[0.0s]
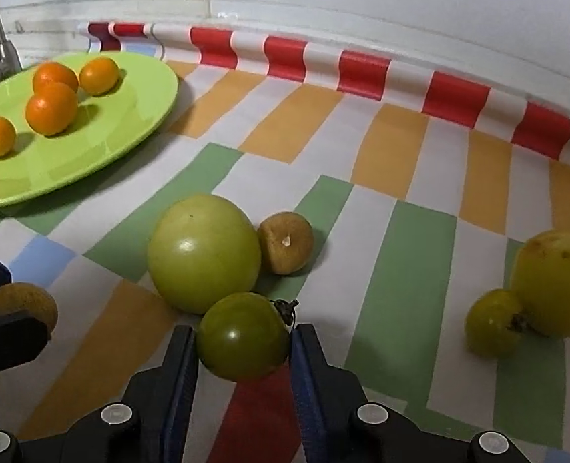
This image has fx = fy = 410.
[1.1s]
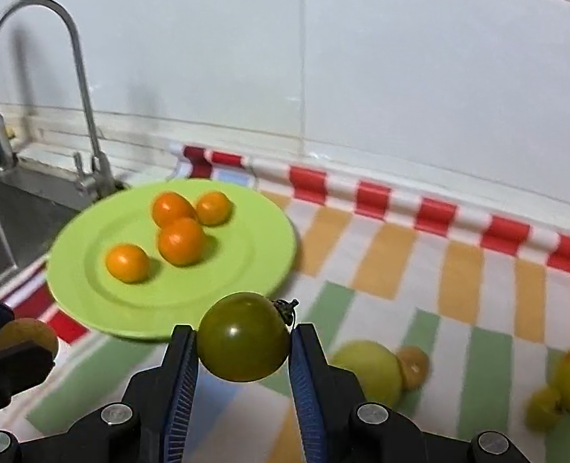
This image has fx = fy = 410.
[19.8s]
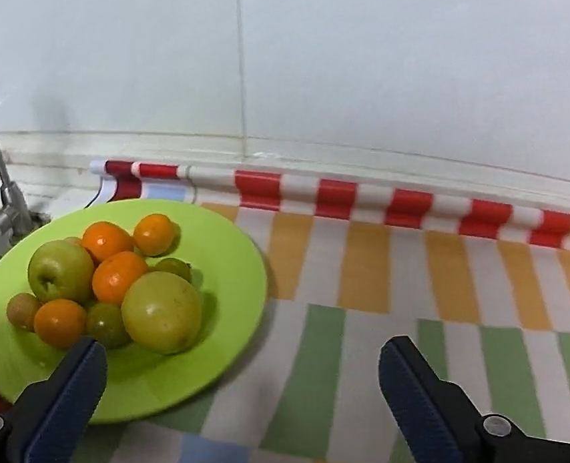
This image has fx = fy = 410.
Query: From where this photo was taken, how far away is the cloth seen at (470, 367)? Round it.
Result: 24 centimetres
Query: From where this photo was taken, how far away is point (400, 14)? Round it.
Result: 28 centimetres
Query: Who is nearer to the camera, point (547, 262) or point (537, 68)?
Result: Point (537, 68)
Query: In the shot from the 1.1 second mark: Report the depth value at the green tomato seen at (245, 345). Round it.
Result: 11 centimetres
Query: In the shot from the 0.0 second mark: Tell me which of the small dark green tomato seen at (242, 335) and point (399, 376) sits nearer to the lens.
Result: The small dark green tomato seen at (242, 335)
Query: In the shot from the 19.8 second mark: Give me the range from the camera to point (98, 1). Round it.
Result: 31 centimetres
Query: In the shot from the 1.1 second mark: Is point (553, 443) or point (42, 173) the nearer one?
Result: Point (553, 443)
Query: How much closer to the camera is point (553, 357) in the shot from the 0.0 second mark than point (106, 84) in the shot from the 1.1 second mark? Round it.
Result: 34 centimetres
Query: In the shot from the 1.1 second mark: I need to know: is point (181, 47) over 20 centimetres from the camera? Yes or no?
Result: Yes
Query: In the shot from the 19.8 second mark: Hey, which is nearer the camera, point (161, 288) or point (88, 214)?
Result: Point (161, 288)
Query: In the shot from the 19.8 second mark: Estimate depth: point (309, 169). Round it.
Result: 36 centimetres
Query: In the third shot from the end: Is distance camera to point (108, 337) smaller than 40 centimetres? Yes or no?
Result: Yes
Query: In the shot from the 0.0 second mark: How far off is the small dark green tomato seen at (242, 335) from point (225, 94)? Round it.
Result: 25 centimetres
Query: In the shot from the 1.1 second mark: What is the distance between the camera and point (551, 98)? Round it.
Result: 30 centimetres
